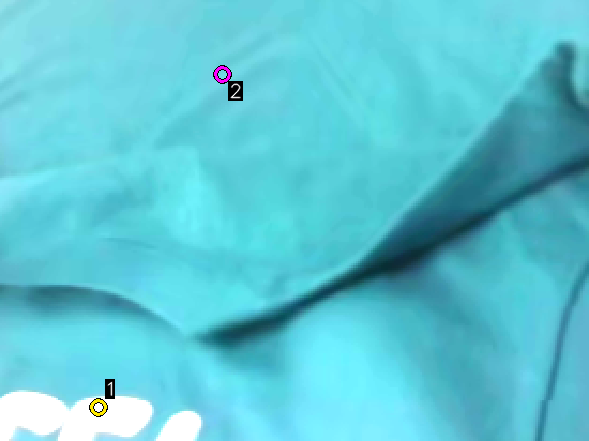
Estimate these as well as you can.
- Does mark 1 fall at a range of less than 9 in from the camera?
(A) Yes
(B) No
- B
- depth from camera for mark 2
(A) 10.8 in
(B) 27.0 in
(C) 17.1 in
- C
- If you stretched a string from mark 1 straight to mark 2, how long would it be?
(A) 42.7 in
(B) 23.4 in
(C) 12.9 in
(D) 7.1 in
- D
